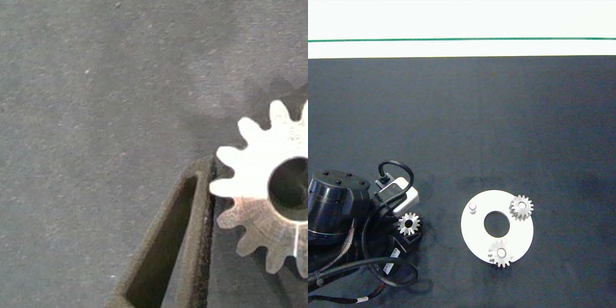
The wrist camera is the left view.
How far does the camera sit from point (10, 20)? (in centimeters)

14.2 centimeters

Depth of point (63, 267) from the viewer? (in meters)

0.144 meters

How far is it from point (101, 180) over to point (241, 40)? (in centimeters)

5.7 centimeters

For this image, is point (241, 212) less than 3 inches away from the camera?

no

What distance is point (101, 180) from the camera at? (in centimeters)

13.9 centimeters

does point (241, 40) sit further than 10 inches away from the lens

no

